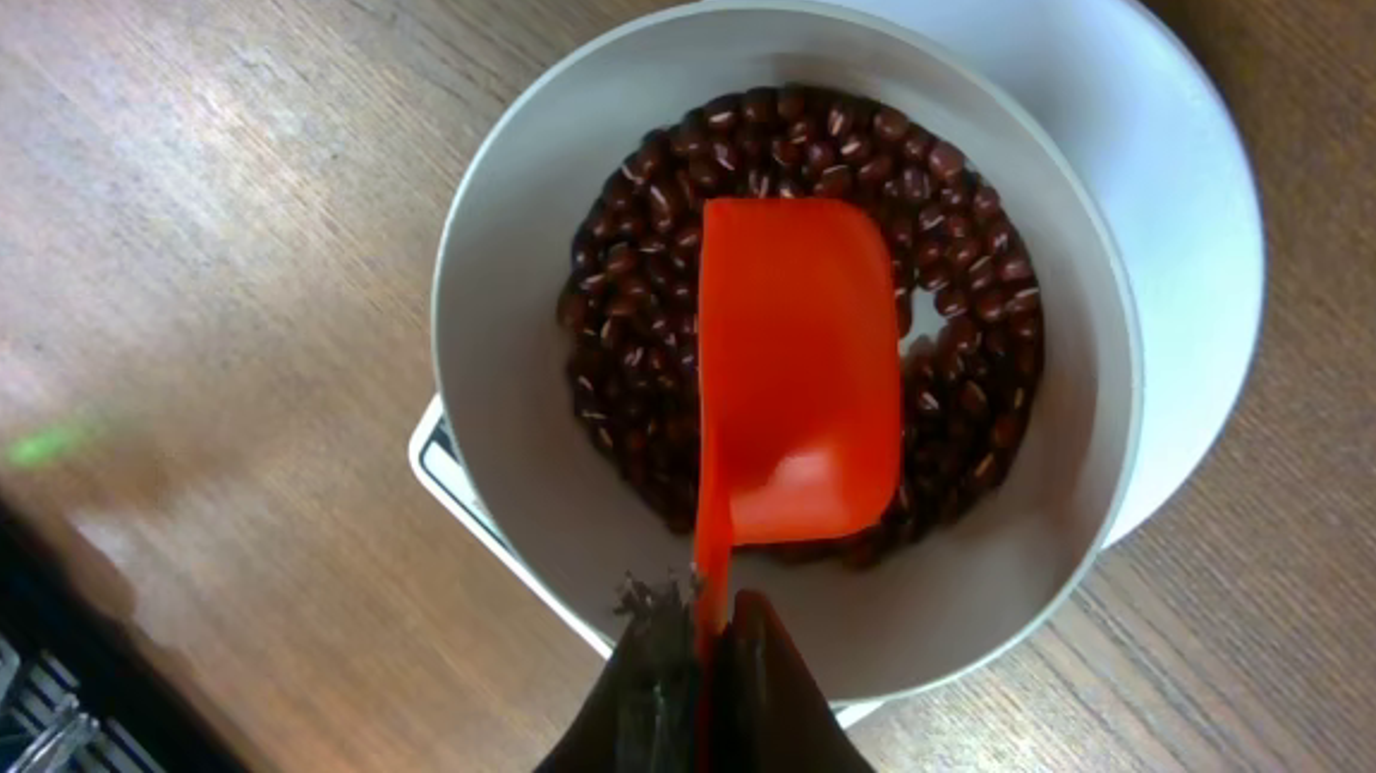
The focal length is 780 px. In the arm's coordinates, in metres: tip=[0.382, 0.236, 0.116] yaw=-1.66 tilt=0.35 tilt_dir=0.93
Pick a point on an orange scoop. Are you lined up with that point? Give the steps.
Orange scoop: pixel (795, 367)
Going straight down, the gripper lands at: (760, 547)
Error right in the picture ~ 0.004 m
Error up in the picture ~ 0.026 m
Picture right, in the arm's axes = (cos(yaw), sin(yaw)) = (cos(-1.66), sin(-1.66)) = (-0.089, -0.996)
Picture up, in the arm's axes = (-sin(yaw), cos(yaw)) = (0.996, -0.089)
Move = error right * picture right + error up * picture up = 0.004 * (-0.089, -0.996) + 0.026 * (0.996, -0.089) = (0.026, -0.006) m
Goal = tip + move = (0.382, 0.236) + (0.026, -0.006) = (0.408, 0.230) m
Length of the move = sqrt(0.026**2 + (-0.006)**2) = 0.027 m
Lined up (within 0.02 m)? 0.027 >= 0.02, so no
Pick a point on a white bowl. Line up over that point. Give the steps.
White bowl: pixel (501, 247)
Going straight down, the gripper lands at: (760, 547)
Error right in the picture ~ -0.059 m
Error up in the picture ~ 0.038 m
Picture right, in the arm's axes = (cos(yaw), sin(yaw)) = (cos(-1.66), sin(-1.66)) = (-0.089, -0.996)
Picture up, in the arm's axes = (-sin(yaw), cos(yaw)) = (0.996, -0.089)
Move = error right * picture right + error up * picture up = -0.059 * (-0.089, -0.996) + 0.038 * (0.996, -0.089) = (0.043, 0.055) m
Goal = tip + move = (0.382, 0.236) + (0.043, 0.055) = (0.425, 0.291) m
Length of the move = sqrt(0.043**2 + 0.055**2) = 0.070 m
Lined up to begin with (within 0.02 m)? 0.070 >= 0.02, so no
